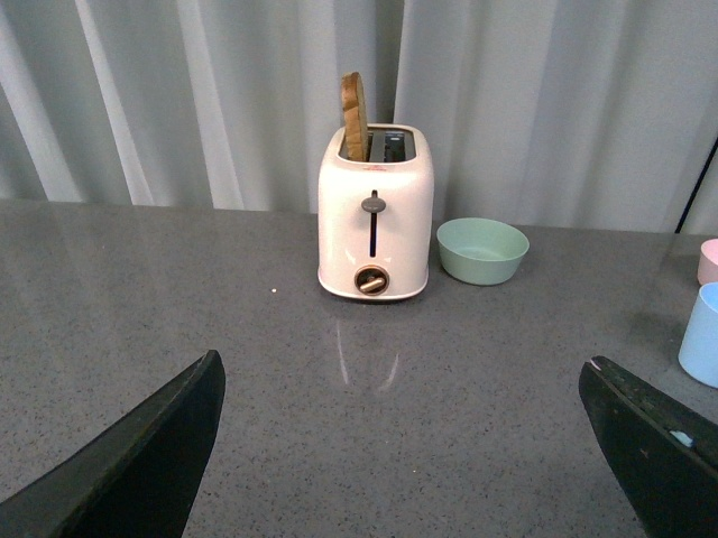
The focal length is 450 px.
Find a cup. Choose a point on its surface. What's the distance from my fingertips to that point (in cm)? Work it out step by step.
Where the fingertips would meet: pixel (397, 369), depth: about 10.2 cm
Cup: pixel (699, 348), depth: about 42.7 cm
Forward = object depth - fingertip depth = 42.7 - 10.2 = 32.5 cm
Right of the fingertips: about 31.9 cm
Down from the fingertips: about 4.9 cm
Total distance = sqrt(forward^2 + right^2 + down^2) = sqrt(32.5^2 + 31.9^2 + 4.9^2) = 45.8 cm
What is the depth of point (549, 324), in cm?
51.3
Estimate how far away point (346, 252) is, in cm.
49.8
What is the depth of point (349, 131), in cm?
50.6
